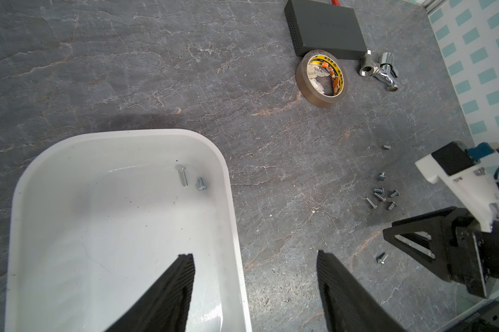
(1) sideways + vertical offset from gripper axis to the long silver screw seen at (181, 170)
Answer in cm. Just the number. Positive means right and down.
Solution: [-9.0, 2.7]
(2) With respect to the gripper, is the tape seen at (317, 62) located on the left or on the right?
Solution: right
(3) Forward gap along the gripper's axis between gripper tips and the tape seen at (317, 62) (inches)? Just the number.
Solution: 12.7
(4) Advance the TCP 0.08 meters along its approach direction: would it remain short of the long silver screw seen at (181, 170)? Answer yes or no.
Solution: Yes
